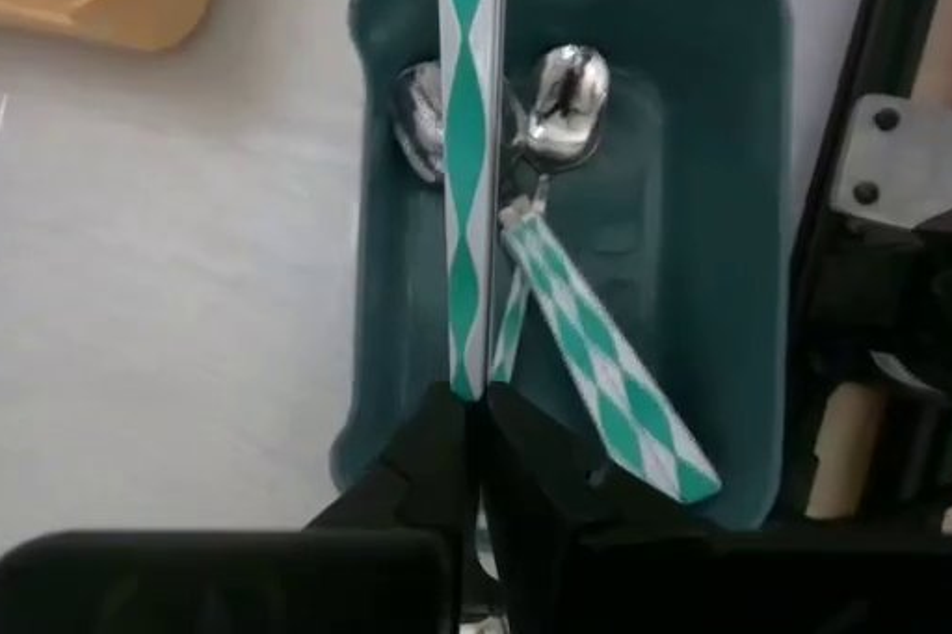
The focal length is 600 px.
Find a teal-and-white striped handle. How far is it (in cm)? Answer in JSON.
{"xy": [651, 445], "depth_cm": 21.6}
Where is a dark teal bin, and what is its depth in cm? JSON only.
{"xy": [668, 214], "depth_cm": 26.4}
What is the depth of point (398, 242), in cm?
27.3
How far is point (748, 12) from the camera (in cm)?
19.8
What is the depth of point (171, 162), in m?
0.294
